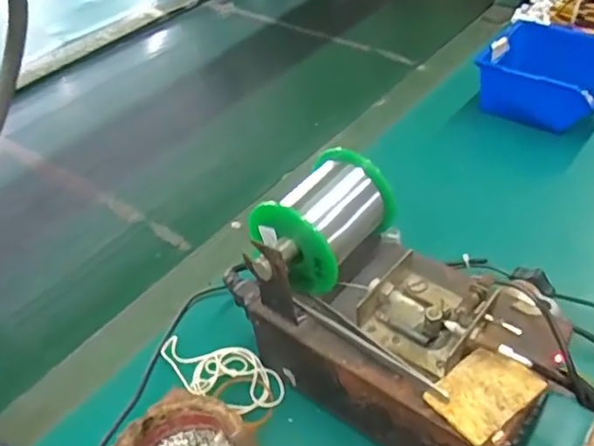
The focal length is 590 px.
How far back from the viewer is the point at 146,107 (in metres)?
0.76

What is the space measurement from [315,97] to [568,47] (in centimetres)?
30.0

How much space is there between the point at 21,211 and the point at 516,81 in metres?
0.53

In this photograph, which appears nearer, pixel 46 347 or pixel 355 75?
pixel 46 347

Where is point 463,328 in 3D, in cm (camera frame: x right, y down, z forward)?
(9.9, 6.3, 34.6)

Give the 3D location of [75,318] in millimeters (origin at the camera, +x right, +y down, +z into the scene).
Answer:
(-190, 84, 511)

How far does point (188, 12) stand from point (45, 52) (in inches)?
8.96

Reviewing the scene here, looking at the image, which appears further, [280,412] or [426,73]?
[426,73]

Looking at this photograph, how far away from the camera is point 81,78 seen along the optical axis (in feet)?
2.69

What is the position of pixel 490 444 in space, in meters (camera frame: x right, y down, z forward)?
(0.104, 0.119, 0.307)

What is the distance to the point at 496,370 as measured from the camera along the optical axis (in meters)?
0.34

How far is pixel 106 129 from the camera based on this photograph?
72.9cm

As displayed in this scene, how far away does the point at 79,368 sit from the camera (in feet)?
1.48

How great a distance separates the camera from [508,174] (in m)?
0.70

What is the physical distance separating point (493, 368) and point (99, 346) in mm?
298

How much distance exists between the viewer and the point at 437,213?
0.74 m

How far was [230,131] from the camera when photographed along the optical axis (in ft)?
2.39

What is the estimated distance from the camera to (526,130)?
26.79 inches

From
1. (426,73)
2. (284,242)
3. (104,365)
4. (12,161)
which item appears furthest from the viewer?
(426,73)

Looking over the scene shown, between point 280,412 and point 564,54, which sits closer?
point 280,412

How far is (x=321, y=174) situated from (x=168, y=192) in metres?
0.27

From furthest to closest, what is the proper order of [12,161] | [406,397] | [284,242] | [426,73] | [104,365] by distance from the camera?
[426,73] → [12,161] → [104,365] → [284,242] → [406,397]

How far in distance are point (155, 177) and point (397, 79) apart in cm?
32.8
